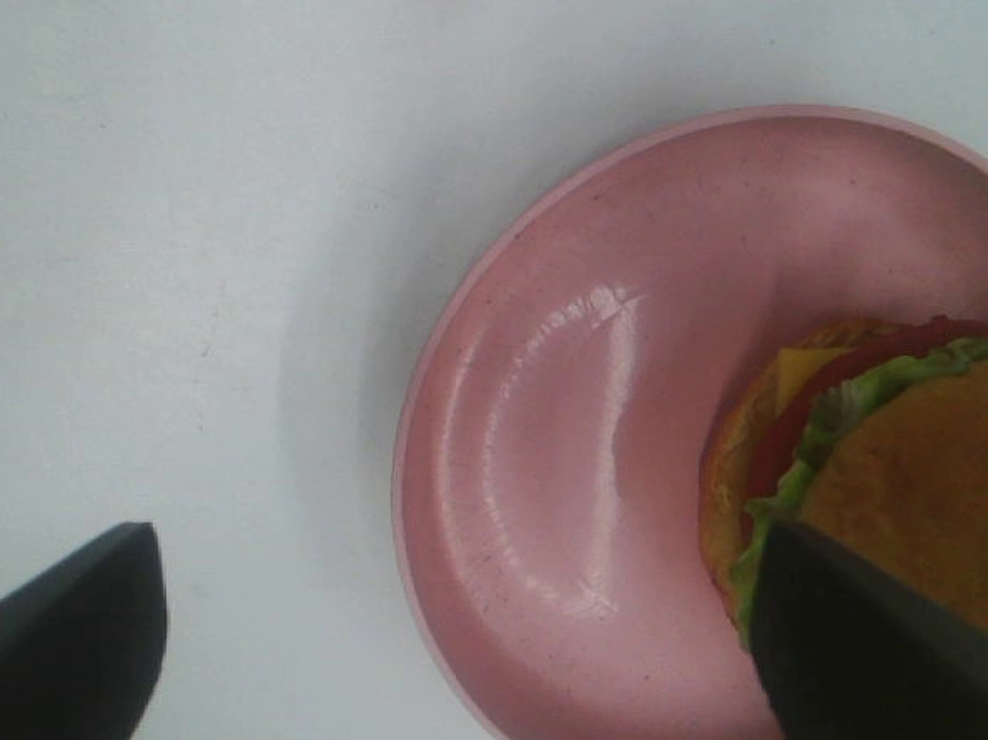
Of the burger @ <907, 464> and the round pink plate @ <589, 481>, which is nearer to your fingertips?
A. the burger
B. the round pink plate
-> A
